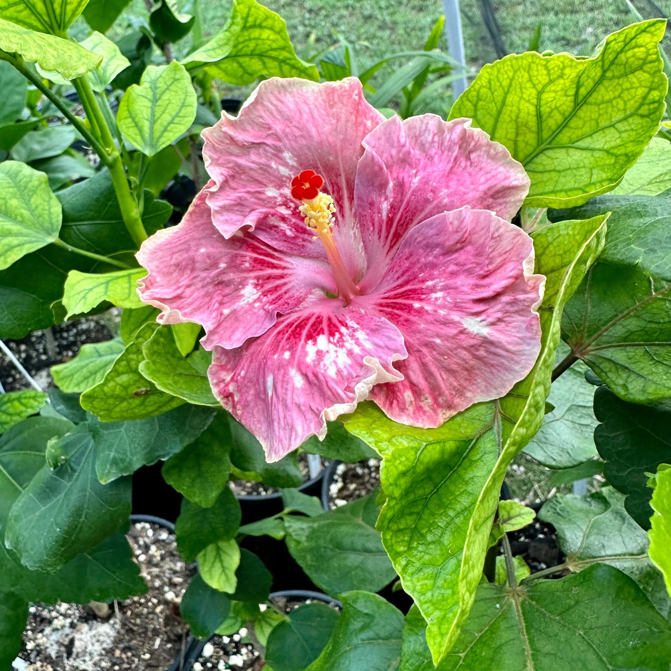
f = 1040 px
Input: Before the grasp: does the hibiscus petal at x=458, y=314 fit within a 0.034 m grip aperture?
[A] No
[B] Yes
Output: [A] No
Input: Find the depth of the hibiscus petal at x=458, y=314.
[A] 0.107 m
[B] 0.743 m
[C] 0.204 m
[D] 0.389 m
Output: [D] 0.389 m
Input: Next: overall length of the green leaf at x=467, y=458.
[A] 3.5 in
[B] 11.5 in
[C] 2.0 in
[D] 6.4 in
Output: [D] 6.4 in
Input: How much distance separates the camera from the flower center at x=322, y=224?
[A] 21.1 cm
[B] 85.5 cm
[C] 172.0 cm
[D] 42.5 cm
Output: [D] 42.5 cm
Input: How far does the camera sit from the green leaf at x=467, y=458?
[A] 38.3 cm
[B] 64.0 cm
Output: [A] 38.3 cm
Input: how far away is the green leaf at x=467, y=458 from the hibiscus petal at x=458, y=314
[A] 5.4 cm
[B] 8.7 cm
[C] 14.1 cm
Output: [A] 5.4 cm
